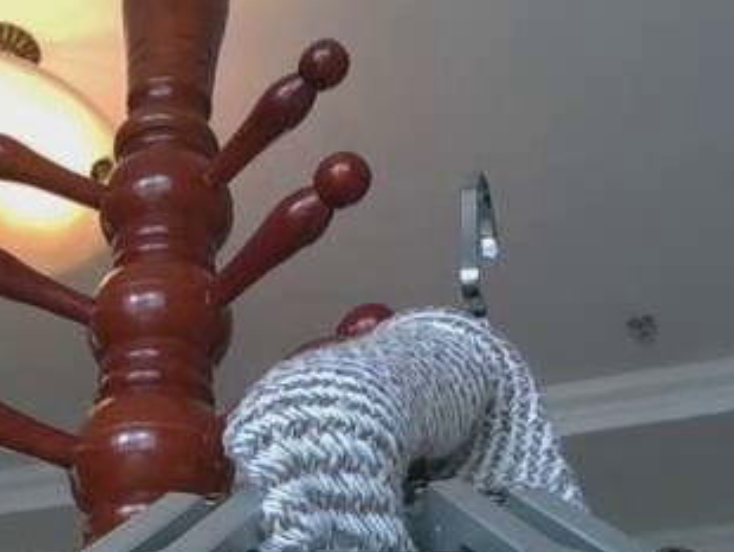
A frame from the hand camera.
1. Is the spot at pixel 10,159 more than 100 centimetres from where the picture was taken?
No.
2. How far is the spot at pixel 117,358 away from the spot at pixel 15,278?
Roughly 7.7 centimetres in a straight line.
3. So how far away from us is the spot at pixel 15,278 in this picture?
51.6 centimetres.
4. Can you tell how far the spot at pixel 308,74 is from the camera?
The depth is 54.9 centimetres.
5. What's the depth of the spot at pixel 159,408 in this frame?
Around 48.1 centimetres.
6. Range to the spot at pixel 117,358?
Its depth is about 50.7 centimetres.
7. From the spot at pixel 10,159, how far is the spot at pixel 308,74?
18.7 centimetres or so.
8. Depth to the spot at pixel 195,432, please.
Close to 47.5 centimetres.
